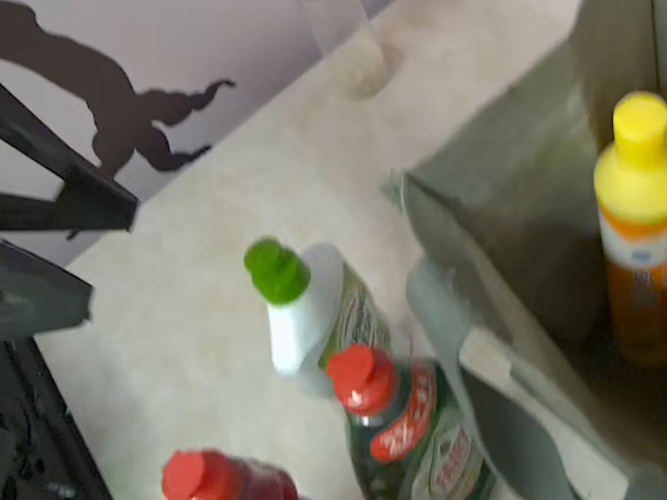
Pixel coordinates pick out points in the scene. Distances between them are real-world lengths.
Pixel <512, 35> lies at a distance from pixel <251, 3> of about 32.1 centimetres.
Between pixel <370, 359> and pixel <512, 35>, the one lying at greater depth is pixel <512, 35>.
As far as I can tell, pixel <143, 375> is 65.2 centimetres from the camera.
